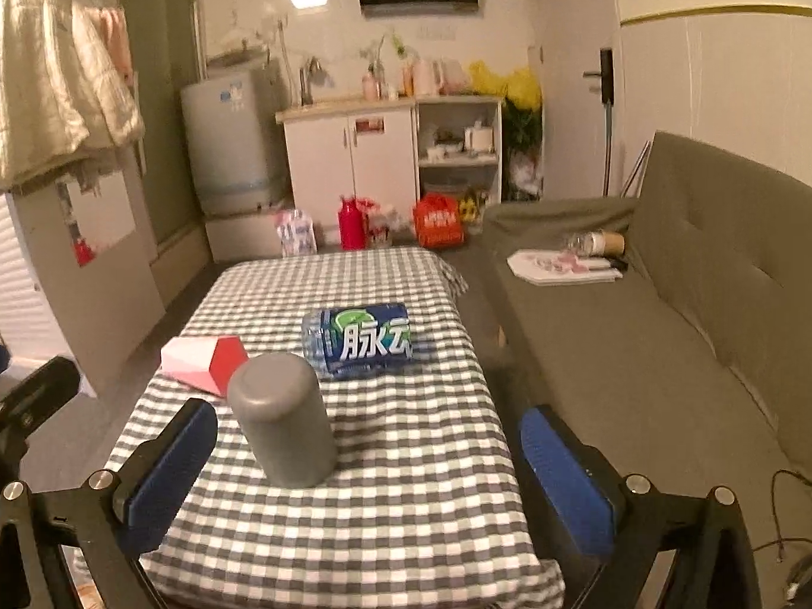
- Can I get the width of the blue drink bottle near (359, 341)?
- 7.8 cm
- Can u tell how long the blue drink bottle near (359, 341) is
- 11.5 cm
- quick check: the grey sofa near (668, 349) or the blue drink bottle near (359, 341) closer to cam?
- the blue drink bottle
